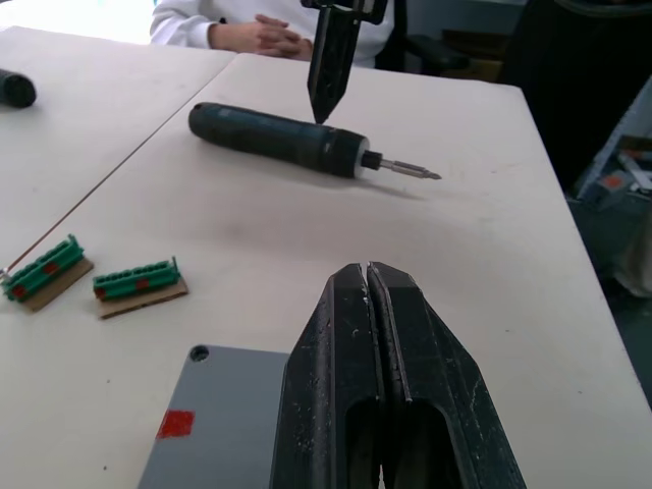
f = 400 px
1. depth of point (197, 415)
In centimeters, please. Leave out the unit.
14.2
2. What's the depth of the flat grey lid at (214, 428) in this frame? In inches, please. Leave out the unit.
5.5
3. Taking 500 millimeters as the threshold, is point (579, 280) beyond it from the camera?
No
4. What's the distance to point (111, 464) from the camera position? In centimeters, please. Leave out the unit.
18.1
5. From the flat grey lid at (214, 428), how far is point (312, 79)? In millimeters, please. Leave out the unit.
228
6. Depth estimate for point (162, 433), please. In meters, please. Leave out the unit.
0.137
